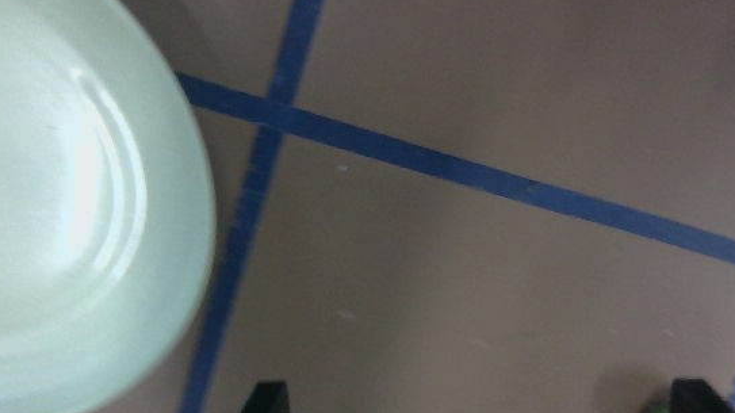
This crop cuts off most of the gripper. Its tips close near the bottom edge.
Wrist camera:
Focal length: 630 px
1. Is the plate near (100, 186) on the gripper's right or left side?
left
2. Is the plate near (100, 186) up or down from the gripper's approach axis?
up
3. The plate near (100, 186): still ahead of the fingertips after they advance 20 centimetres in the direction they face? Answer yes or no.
no
